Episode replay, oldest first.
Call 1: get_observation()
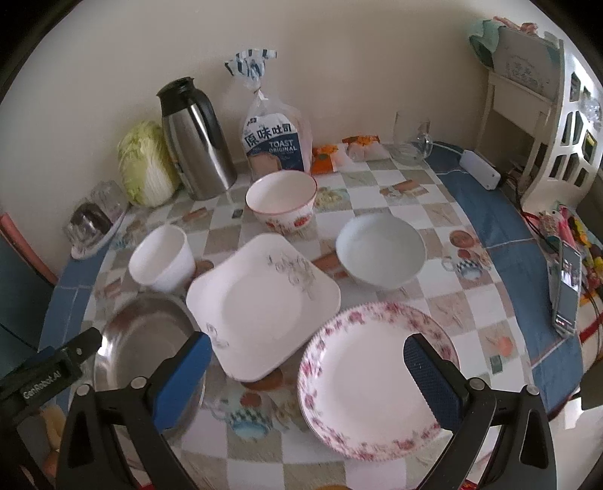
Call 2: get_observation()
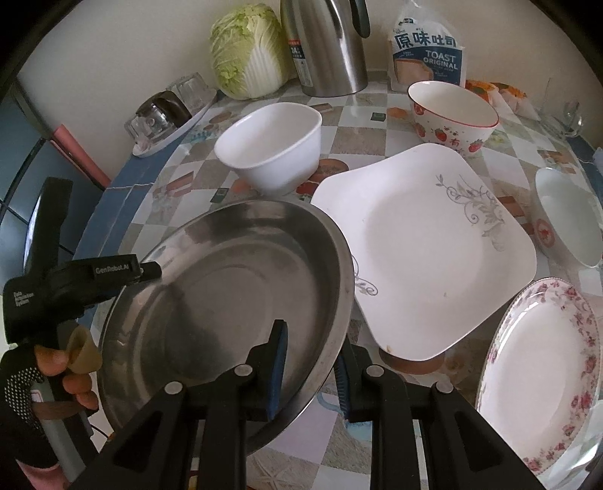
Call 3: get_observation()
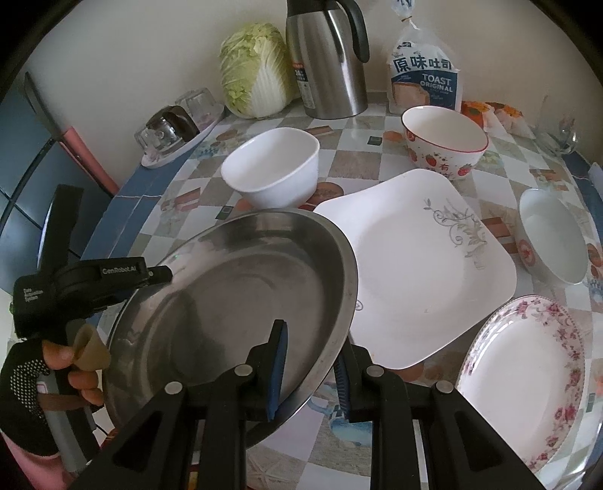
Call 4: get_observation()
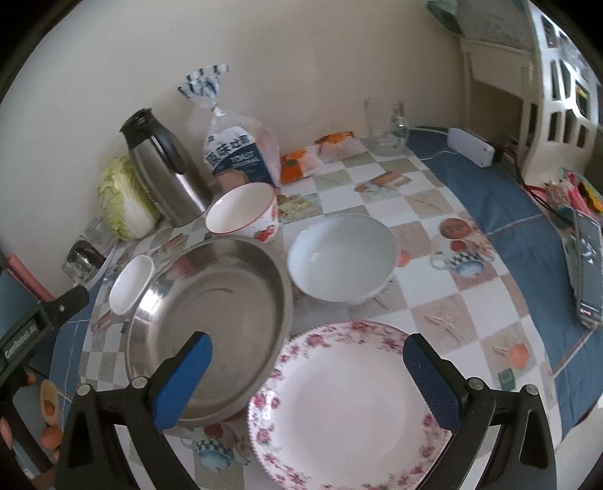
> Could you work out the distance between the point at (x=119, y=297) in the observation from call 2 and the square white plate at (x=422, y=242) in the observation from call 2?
29.4 centimetres
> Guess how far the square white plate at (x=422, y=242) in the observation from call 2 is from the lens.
18.0 centimetres
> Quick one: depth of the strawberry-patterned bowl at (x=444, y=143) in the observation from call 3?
24.7 centimetres
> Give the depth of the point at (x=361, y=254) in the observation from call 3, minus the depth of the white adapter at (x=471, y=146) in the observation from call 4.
-12.1 centimetres
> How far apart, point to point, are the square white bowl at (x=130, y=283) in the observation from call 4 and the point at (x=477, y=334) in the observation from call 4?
52.1 centimetres
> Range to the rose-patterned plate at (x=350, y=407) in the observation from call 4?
18.2 centimetres
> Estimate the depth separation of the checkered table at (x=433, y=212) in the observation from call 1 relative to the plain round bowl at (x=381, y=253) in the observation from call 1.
6.7 centimetres
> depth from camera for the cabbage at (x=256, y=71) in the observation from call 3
29.5 centimetres
